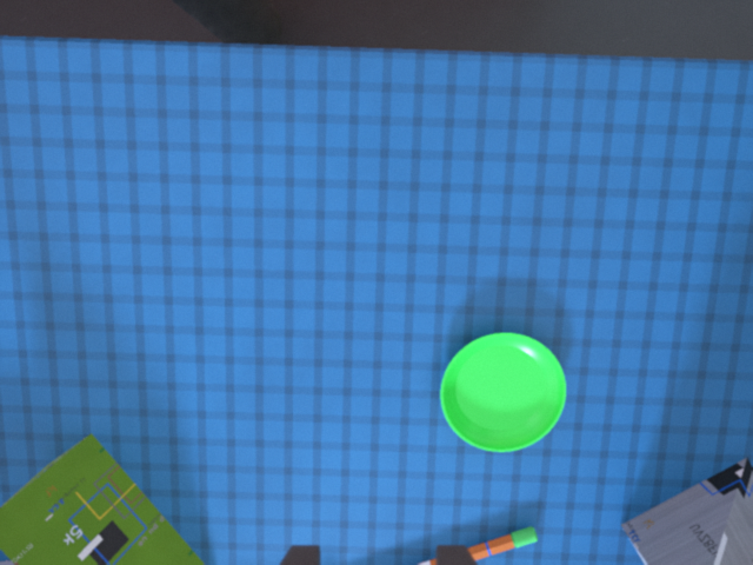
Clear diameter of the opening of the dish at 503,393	6 centimetres
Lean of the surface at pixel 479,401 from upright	90 deg
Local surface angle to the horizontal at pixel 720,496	90 deg
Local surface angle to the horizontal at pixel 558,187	0 deg
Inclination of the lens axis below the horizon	79 deg
